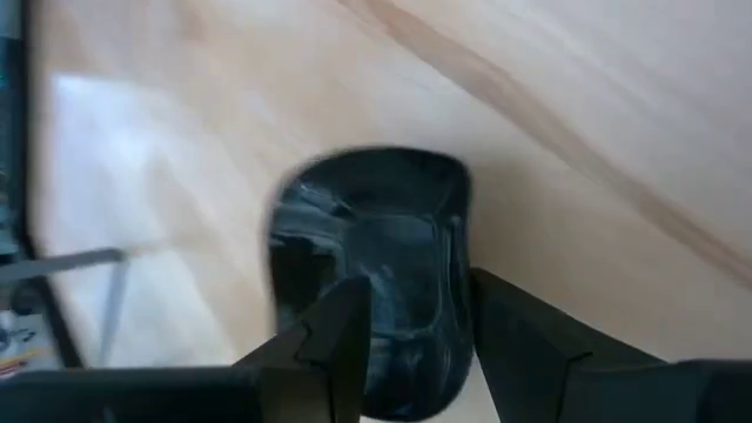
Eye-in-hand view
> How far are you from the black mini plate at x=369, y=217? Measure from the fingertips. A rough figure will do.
About 1in
